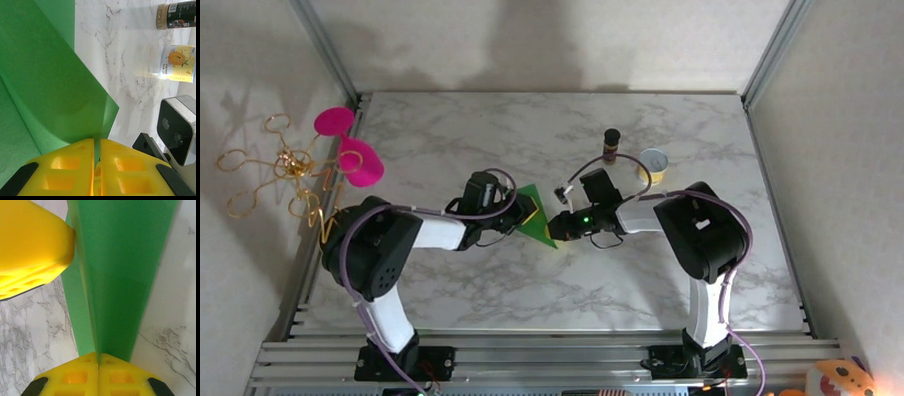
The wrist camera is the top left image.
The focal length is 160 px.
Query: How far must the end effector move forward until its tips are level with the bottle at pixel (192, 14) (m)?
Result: Around 0.19 m to go.
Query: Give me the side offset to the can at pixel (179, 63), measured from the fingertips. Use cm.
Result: Approximately 16 cm to the right.
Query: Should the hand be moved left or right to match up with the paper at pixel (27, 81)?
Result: Left for the paper at pixel (27, 81).
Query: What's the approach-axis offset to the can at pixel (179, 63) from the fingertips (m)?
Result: Roughly 0.23 m ahead of the tips.
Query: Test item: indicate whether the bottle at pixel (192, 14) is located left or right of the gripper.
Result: Right, that's it.
